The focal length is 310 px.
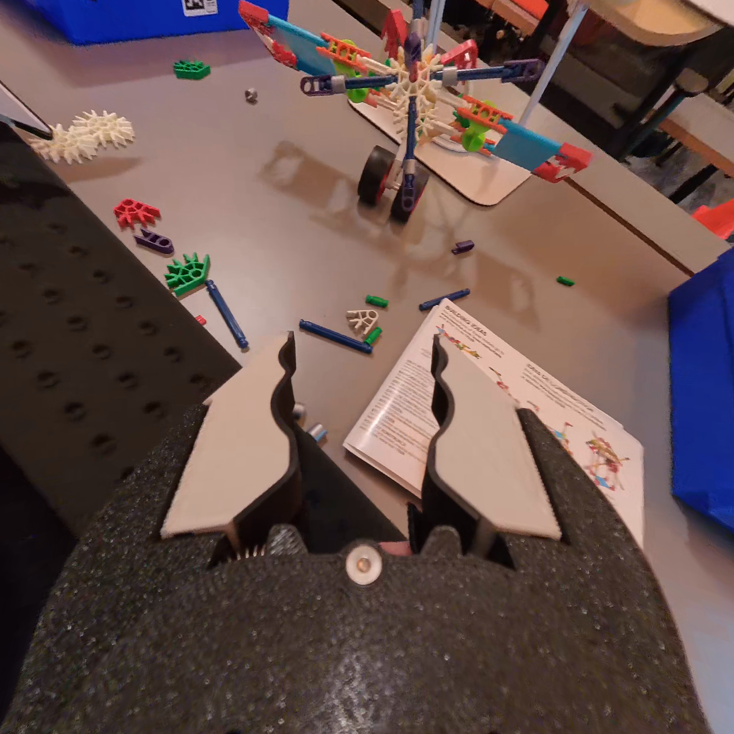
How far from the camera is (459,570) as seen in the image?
5.1 cm

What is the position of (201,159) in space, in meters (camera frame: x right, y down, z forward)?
(-0.142, -0.177, 0.263)

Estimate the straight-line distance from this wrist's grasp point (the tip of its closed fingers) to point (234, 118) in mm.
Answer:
299

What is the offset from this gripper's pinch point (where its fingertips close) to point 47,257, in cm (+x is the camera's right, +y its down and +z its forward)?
(-17.9, -4.6, 2.0)

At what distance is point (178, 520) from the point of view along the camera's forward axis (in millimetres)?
61

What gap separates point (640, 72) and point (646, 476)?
4.539ft

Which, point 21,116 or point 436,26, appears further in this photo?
point 436,26

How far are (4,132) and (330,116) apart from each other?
27.2 cm

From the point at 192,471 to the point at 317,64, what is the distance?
0.319 metres

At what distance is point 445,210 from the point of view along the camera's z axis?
0.326m

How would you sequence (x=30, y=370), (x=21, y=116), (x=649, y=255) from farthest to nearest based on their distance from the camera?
1. (x=649, y=255)
2. (x=21, y=116)
3. (x=30, y=370)

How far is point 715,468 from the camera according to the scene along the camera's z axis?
8.64 inches

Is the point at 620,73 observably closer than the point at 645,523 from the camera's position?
No

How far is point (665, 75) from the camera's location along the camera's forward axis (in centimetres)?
90.9

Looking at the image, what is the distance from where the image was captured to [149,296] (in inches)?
7.06

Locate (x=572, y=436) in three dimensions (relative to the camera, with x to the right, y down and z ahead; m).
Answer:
(0.149, 0.050, 0.223)

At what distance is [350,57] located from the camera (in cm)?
21.4

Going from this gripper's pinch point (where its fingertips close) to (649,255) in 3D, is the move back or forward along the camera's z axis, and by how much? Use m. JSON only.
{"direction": "forward", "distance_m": 0.247}

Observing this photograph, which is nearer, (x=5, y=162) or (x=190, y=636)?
(x=190, y=636)

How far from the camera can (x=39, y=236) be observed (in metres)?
0.176

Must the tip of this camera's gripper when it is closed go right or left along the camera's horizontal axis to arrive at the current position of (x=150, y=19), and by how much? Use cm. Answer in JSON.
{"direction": "left", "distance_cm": 21.6}

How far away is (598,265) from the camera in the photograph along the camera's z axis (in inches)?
14.05

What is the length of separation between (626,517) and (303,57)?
1.349ft

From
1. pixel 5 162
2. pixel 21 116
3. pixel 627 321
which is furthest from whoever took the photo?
pixel 627 321

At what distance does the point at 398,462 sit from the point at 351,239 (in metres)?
0.193

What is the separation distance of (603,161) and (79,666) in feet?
2.364

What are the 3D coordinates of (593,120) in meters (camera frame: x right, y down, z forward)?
(0.795, -0.868, 1.083)
